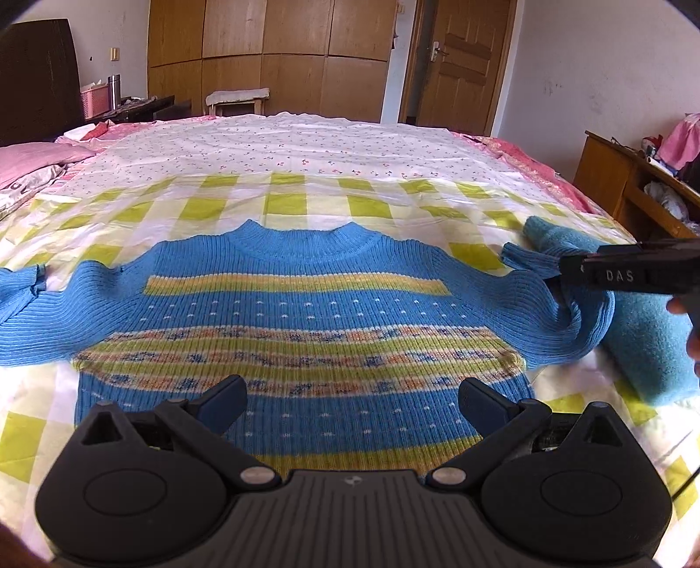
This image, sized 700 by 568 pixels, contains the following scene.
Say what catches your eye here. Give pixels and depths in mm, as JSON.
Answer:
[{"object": "bed", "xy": [306, 175], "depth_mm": 529}, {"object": "blue striped sweater", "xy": [302, 332], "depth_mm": 245}]

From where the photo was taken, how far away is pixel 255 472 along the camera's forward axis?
61 mm

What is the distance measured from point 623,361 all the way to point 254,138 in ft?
2.820

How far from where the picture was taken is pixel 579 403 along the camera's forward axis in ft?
0.727

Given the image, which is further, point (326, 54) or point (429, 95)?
point (429, 95)

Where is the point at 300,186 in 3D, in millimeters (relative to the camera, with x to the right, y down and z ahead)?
(-77, -173, 457)

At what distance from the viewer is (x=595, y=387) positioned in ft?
0.771

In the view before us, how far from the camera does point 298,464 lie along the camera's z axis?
170 mm

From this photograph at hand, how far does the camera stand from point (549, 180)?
825mm

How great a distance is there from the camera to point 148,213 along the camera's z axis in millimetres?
369

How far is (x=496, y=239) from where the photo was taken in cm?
40.2

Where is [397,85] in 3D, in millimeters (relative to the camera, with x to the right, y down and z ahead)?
(374, -1810, 2251)

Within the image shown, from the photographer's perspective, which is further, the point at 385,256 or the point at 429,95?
the point at 429,95

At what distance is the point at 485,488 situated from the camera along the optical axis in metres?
0.053

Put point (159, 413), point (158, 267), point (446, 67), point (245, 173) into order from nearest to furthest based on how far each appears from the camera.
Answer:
1. point (159, 413)
2. point (158, 267)
3. point (245, 173)
4. point (446, 67)

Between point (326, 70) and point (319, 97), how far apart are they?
20.0cm

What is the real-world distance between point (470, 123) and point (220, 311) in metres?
3.055

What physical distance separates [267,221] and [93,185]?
0.486 m
